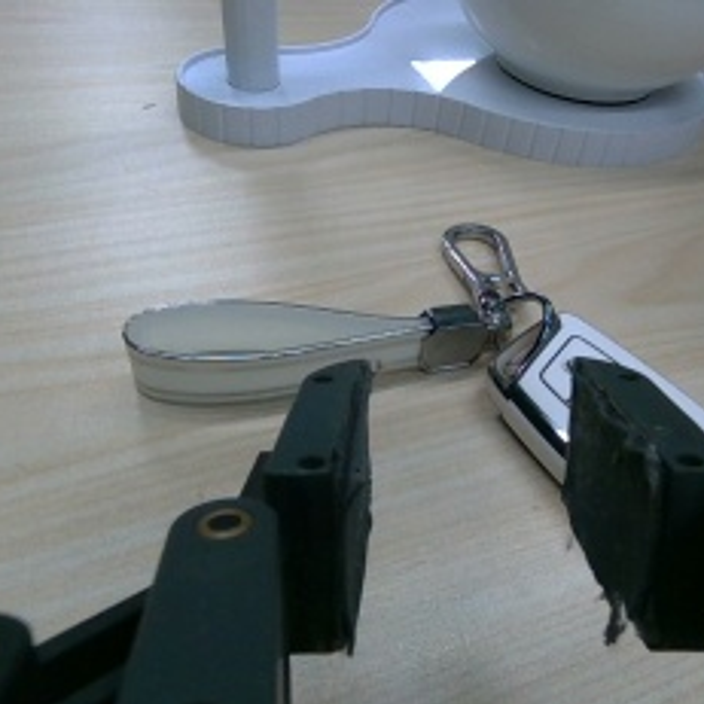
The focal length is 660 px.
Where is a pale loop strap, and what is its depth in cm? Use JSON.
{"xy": [217, 352], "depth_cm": 15.3}
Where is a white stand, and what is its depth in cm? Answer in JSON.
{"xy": [409, 74], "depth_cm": 27.1}
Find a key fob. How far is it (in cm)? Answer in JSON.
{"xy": [531, 364], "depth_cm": 16.4}
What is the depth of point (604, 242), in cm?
23.2
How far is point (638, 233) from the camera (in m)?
0.239
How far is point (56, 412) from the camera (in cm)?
15.3
